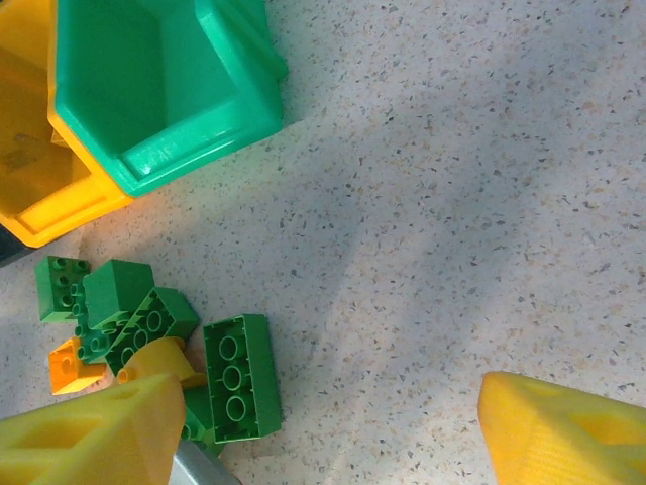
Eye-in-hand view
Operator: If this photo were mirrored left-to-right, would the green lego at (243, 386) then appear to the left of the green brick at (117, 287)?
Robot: Yes
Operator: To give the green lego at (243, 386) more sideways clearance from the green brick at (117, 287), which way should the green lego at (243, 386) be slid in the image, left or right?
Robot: Right
